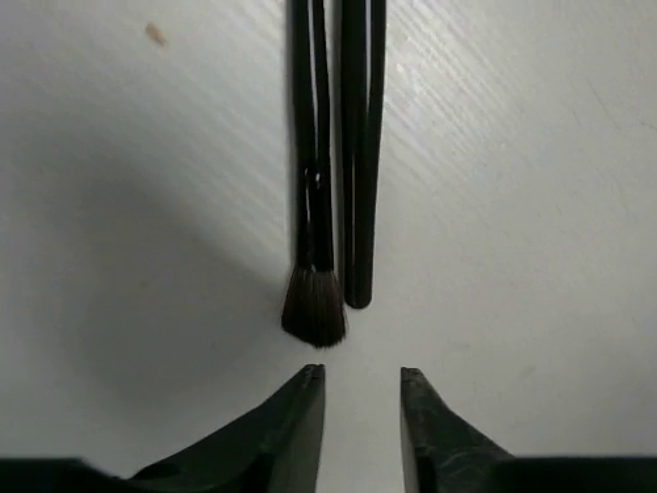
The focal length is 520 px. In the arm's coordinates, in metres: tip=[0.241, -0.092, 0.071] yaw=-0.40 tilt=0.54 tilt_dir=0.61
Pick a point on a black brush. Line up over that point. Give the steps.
Black brush: pixel (355, 229)
Spot straight below the gripper: (324, 310)
Offset right in the image ≈ 0.013 m
Offset up in the image ≈ 0.029 m
Image right, in the arm's axes = (cos(yaw), sin(yaw)) = (cos(-0.40), sin(-0.40)) = (0.921, -0.389)
Image up, in the arm's axes = (-sin(yaw), cos(yaw)) = (0.389, 0.921)
Move = offset right × image right + offset up × image up = 0.013 × (0.921, -0.389) + 0.029 × (0.389, 0.921) = (0.023, 0.022) m
Goal = tip + move = (0.241, -0.092) + (0.023, 0.022) = (0.264, -0.070) m
Distance to move = √(0.023² + 0.022²) = 0.032 m
Lined up to begin with (within 0.02 m)? 0.032 ≥ 0.02, so no
